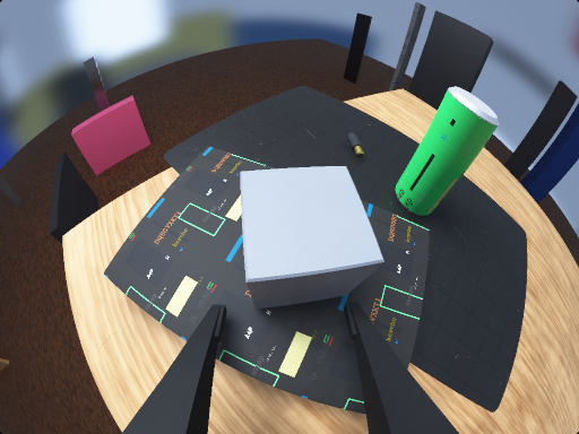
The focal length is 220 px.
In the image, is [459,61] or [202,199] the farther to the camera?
[459,61]

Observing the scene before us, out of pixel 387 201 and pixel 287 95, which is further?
pixel 287 95

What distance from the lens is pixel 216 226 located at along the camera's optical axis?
0.15 metres

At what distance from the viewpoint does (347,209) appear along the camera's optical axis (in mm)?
99

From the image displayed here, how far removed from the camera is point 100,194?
132.7 centimetres

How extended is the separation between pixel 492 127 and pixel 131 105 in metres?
1.99

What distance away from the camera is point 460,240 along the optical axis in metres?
0.20

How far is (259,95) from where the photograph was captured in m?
2.22

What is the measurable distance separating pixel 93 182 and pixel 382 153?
214.0 centimetres

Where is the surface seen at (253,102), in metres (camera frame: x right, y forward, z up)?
(-0.373, 2.116, 1.201)

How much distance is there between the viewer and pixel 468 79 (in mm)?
801

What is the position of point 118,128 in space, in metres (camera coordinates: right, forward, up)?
(-1.375, 1.331, 0.712)

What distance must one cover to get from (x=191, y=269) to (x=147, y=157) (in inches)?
74.78

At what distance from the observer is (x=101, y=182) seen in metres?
1.40

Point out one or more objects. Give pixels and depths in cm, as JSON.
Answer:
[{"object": "can", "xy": [446, 150], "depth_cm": 15.0}, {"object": "book", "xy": [276, 340], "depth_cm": 11.4}, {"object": "cube", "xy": [304, 235], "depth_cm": 9.0}, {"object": "plug", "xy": [355, 145], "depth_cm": 25.9}]

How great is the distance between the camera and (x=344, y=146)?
0.895 feet

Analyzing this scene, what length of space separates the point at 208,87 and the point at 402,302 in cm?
295.5
